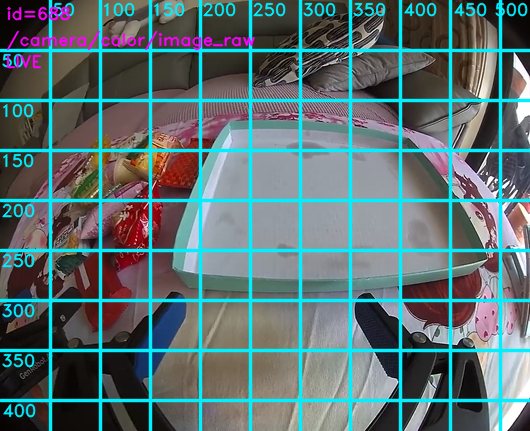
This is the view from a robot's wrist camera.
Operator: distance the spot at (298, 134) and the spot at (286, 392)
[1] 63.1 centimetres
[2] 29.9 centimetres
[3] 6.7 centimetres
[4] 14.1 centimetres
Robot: [2] 29.9 centimetres
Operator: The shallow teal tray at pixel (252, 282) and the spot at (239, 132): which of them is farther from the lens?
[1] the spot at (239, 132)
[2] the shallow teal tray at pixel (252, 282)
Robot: [1] the spot at (239, 132)
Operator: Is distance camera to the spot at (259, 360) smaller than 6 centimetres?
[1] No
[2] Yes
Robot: [1] No
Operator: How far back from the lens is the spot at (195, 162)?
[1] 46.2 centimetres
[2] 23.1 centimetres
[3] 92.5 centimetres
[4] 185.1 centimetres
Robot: [2] 23.1 centimetres
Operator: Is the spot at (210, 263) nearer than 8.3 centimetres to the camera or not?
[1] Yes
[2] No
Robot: [2] No
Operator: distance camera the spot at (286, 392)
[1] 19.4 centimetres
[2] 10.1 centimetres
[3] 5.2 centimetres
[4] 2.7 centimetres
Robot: [2] 10.1 centimetres
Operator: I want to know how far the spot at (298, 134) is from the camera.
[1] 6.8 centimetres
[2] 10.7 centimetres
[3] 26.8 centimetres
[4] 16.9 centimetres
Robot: [3] 26.8 centimetres
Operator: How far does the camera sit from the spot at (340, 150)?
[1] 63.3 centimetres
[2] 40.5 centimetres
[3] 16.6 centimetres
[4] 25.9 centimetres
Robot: [4] 25.9 centimetres
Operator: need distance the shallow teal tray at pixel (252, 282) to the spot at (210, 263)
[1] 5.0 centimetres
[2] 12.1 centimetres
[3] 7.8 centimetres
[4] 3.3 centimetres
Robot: [1] 5.0 centimetres
